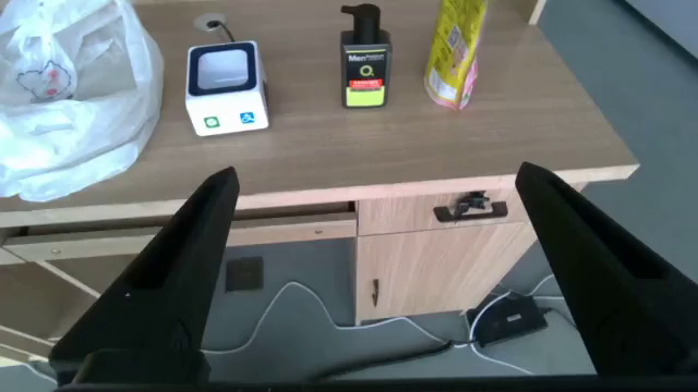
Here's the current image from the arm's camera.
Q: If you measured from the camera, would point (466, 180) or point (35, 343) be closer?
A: Point (466, 180).
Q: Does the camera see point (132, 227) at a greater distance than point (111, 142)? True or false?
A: True.
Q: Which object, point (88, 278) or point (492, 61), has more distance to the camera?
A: Point (88, 278).
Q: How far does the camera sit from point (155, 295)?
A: About 72 mm.
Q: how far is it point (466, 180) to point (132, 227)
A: About 464 mm.
